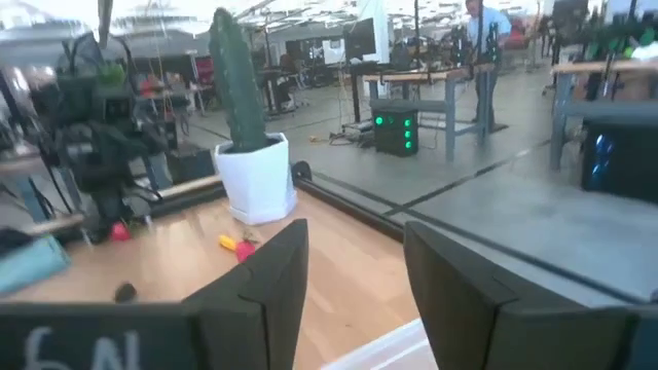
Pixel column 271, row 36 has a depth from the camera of 472cm.
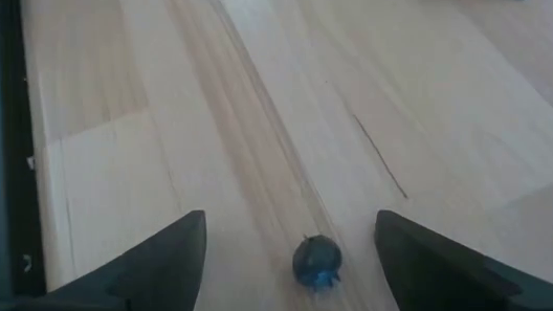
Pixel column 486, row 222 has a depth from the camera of 11cm.
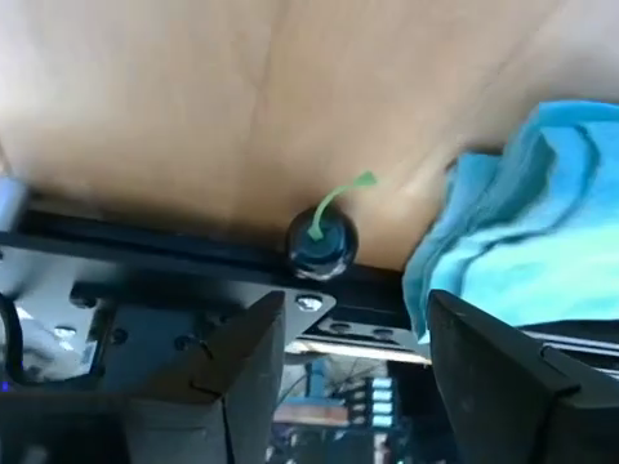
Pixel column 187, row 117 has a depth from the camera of 11cm.
